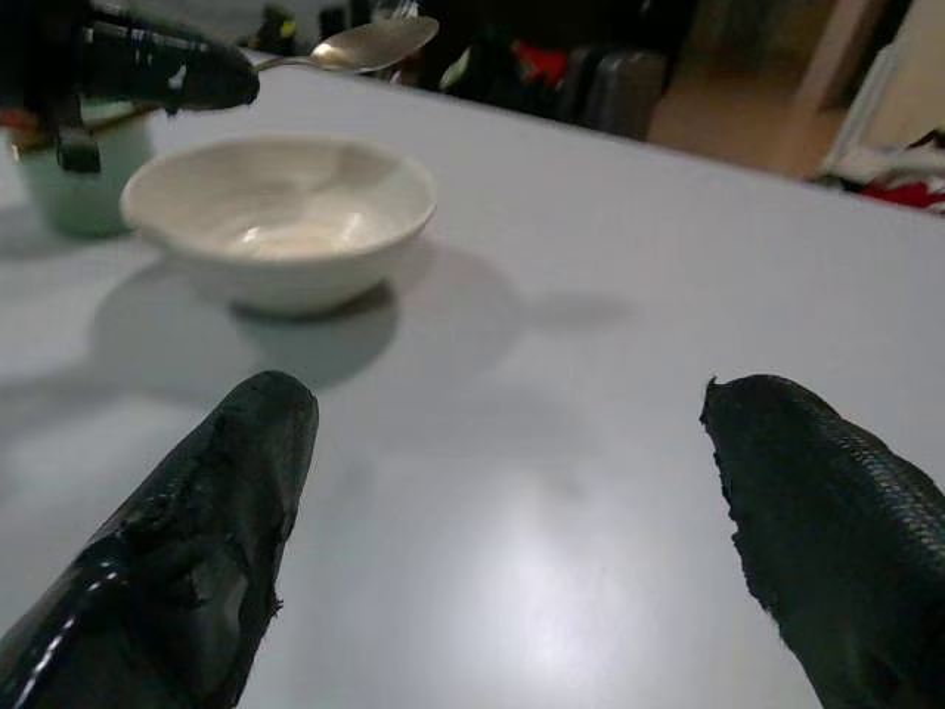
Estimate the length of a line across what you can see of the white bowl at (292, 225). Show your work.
Physical size ≈ 13.8 cm
Edges: (130, 225), (424, 225)
Size in the image = 424 - 130 = 294 px
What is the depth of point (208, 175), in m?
0.345
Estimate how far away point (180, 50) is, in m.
0.225
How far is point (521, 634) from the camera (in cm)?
20.0
